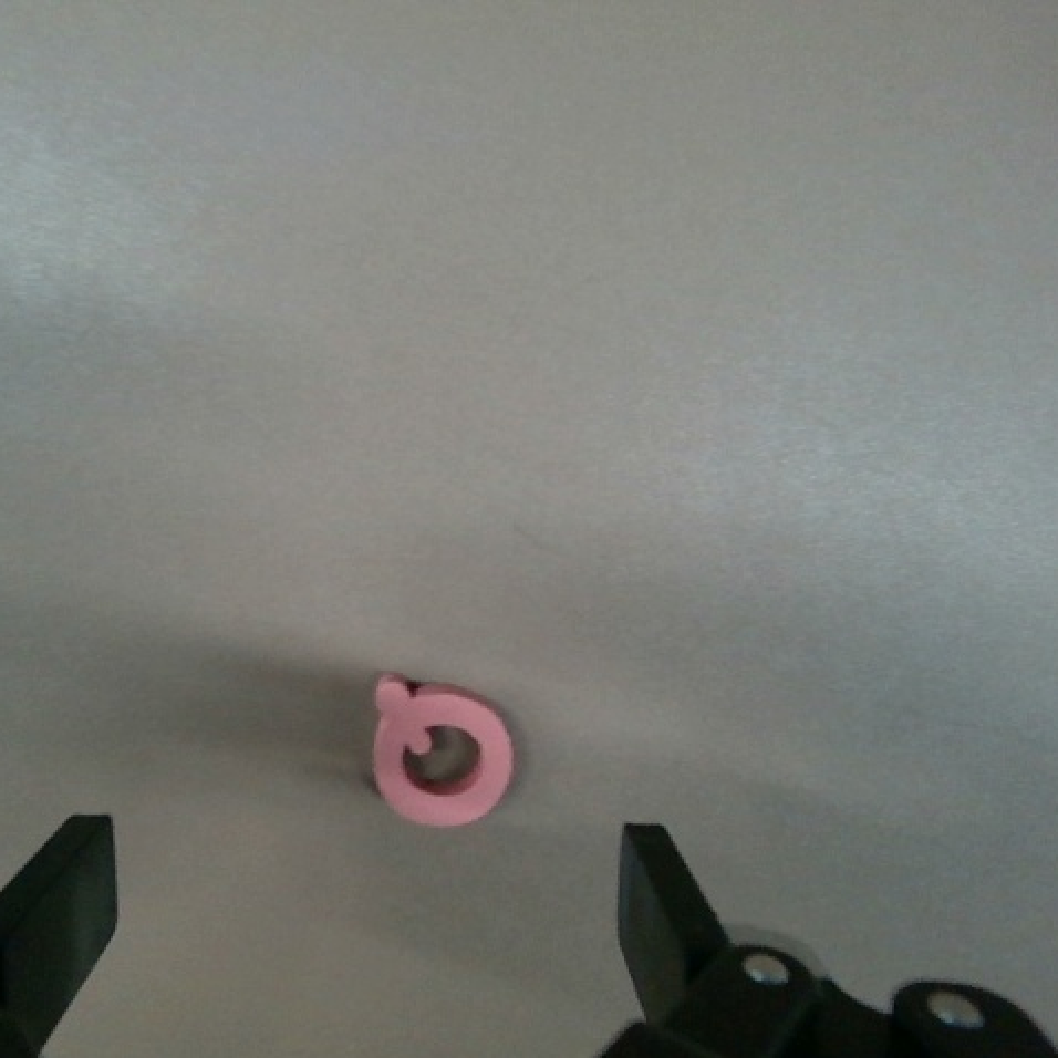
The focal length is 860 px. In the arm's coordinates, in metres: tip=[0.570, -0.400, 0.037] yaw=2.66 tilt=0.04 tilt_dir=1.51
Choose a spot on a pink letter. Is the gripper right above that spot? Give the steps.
Pink letter: at (439, 753)
Spot straight below the gripper: (376, 790)
Error right in the picture ≈ 0.014 m
Error up in the picture ≈ 0.007 m
Picture right, in the arm's axes = (cos(yaw), sin(yaw)) = (cos(2.66), sin(2.66)) = (-0.886, 0.463)
Picture up, in the arm's axes = (-sin(yaw), cos(yaw)) = (-0.463, -0.886)
Move = error right × picture right + error up × picture up = 0.014 × (-0.886, 0.463) + 0.007 × (-0.463, -0.886) = (-0.016, 0.000) m
Target = tip + move = (0.570, -0.400) + (-0.016, 0.000) = (0.554, -0.400) m
Length of the move = √((-0.016)² + 0.000²) = 0.016 m
Lined up (within 0.02 m)? 0.016 < 0.02, so yes
